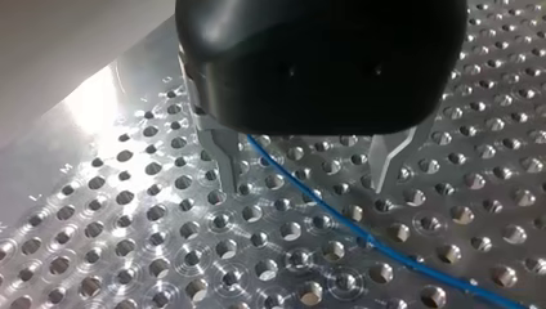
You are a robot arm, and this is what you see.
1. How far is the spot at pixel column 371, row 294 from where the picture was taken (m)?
The spot at pixel column 371, row 294 sits about 0.148 meters away.
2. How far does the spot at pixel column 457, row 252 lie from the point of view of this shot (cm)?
Around 15.5 centimeters.
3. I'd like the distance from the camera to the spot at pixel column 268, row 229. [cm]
Roughly 17.0 centimeters.
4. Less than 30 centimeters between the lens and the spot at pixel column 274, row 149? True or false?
true
